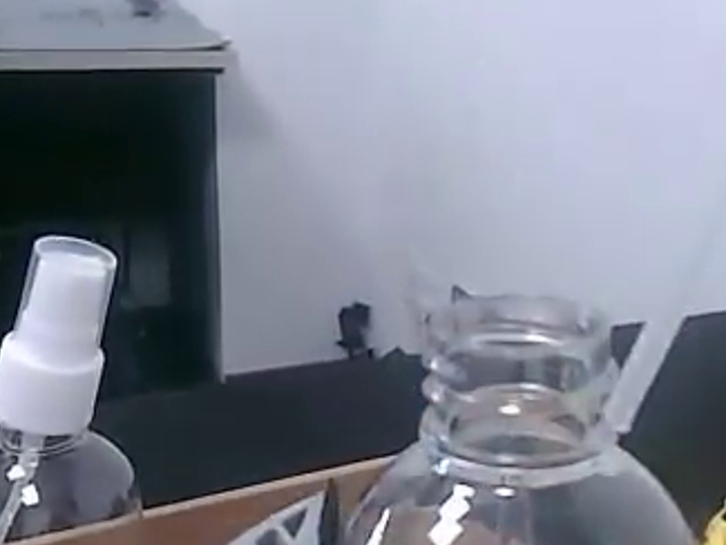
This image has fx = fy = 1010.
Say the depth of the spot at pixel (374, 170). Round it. The camera sees the spot at pixel (374, 170) at a depth of 171 cm.
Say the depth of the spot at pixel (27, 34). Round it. The camera sees the spot at pixel (27, 34) at a depth of 163 cm.
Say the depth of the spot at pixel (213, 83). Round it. The camera sees the spot at pixel (213, 83) at a depth of 166 cm.
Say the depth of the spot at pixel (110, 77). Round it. The camera sees the spot at pixel (110, 77) at a depth of 166 cm.
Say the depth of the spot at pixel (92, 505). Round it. The camera sees the spot at pixel (92, 505) at a depth of 25 cm.
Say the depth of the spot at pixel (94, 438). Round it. The camera sees the spot at pixel (94, 438) at a depth of 26 cm.
